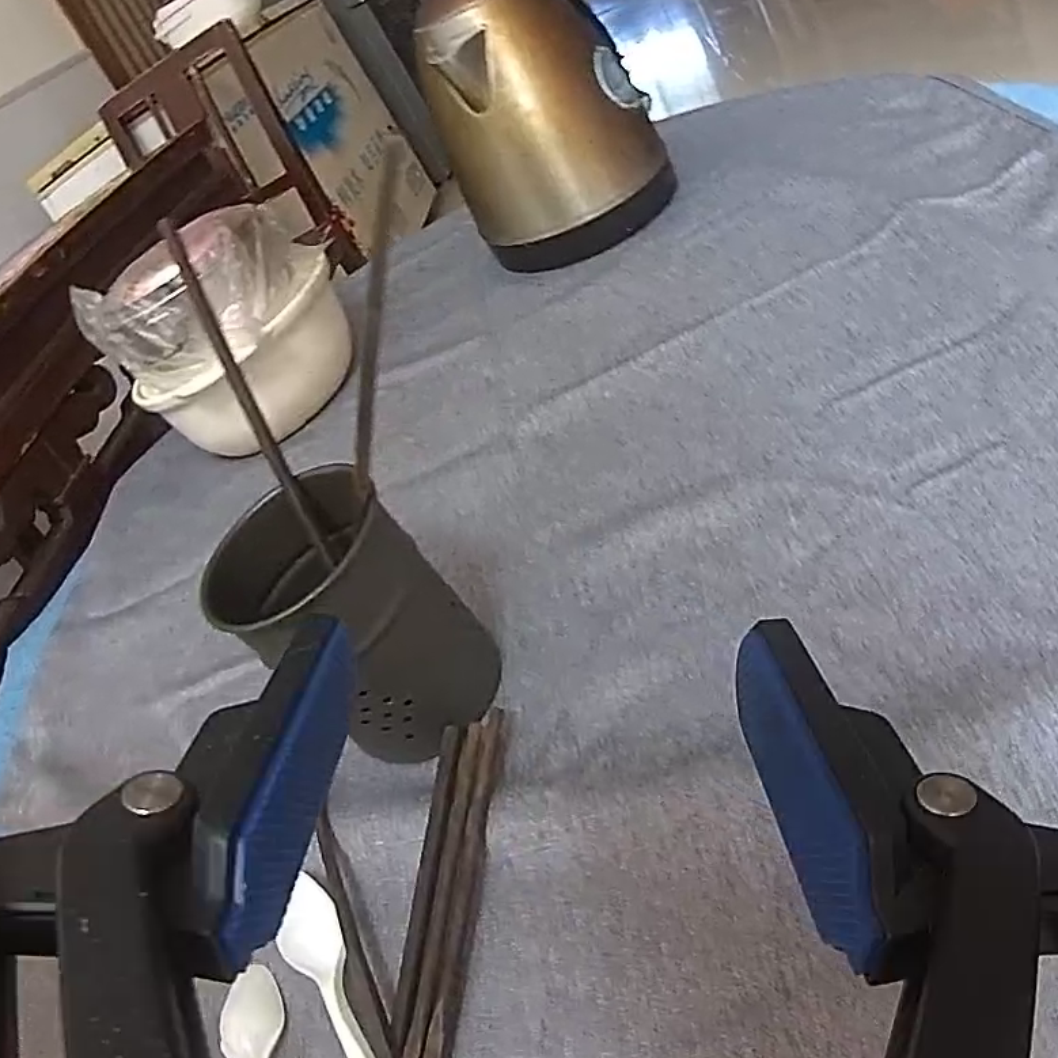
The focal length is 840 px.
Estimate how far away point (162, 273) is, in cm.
52.8
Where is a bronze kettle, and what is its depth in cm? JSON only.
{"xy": [557, 154], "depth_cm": 55.2}
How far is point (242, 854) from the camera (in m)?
0.070
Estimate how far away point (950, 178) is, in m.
0.457
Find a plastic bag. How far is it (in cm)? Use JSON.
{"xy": [247, 258], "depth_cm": 54.5}
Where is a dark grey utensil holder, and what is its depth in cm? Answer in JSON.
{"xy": [428, 663], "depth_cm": 29.9}
